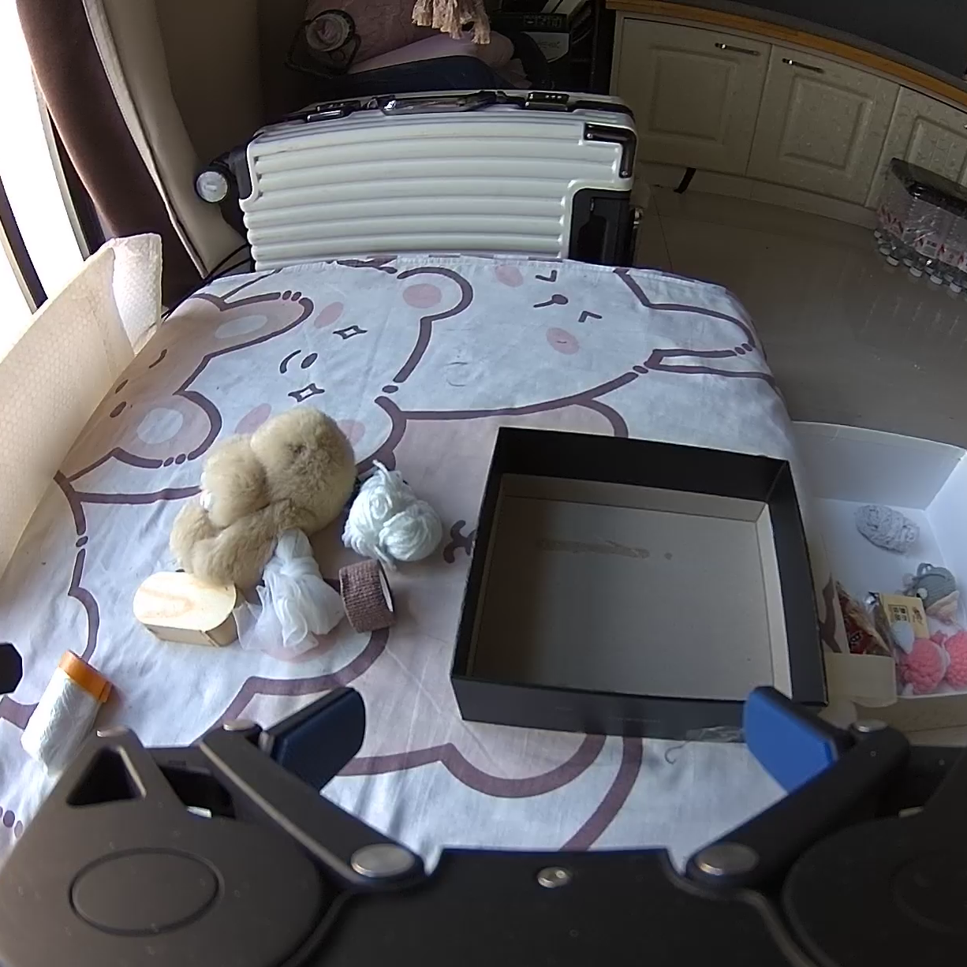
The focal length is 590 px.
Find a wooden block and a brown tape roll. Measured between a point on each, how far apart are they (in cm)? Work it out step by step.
Wooden block: at (185, 608), depth ≈ 34.2 cm
Brown tape roll: at (367, 596), depth ≈ 33.8 cm
Difference in the image plane ≈ 14.1 cm
Depth difference = 34.2 − 33.8 = 0.4 cm
Total distance = √(difference in the image plane² + depth difference²) = √(14.1² + 0.4²) = 14.1 cm
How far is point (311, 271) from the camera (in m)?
0.630
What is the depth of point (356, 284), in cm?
61.0
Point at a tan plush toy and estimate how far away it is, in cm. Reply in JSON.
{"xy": [268, 494], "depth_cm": 35.7}
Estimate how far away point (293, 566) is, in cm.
35.4
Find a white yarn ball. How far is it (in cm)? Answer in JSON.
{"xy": [394, 521], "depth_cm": 36.2}
